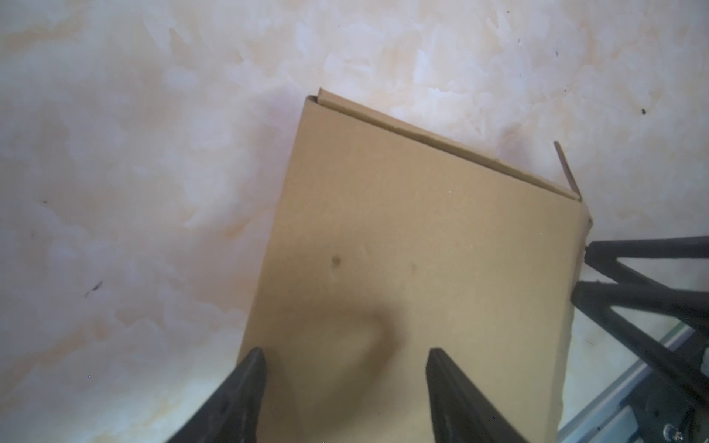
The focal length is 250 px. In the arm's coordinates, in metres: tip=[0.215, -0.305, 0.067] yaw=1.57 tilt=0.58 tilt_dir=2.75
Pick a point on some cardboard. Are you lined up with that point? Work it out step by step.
Cardboard: pixel (424, 251)
Where the gripper would land: (336, 350)
Offset right in the image: about 0.041 m
Offset up in the image: about 0.039 m
Image right, in the arm's axes = (cos(yaw), sin(yaw)) = (cos(1.57), sin(1.57)) = (0.001, 1.000)
Image up, in the arm's axes = (-sin(yaw), cos(yaw)) = (-1.000, 0.001)
Move = offset right * image right + offset up * image up = 0.041 * (0.001, 1.000) + 0.039 * (-1.000, 0.001) = (-0.039, 0.041) m
New position = tip + move = (0.215, -0.305) + (-0.039, 0.041) = (0.176, -0.264) m
Length of the move = sqrt((-0.039)^2 + 0.041^2) = 0.057 m
Lined up (within 0.02 m)? 0.057 >= 0.02, so no
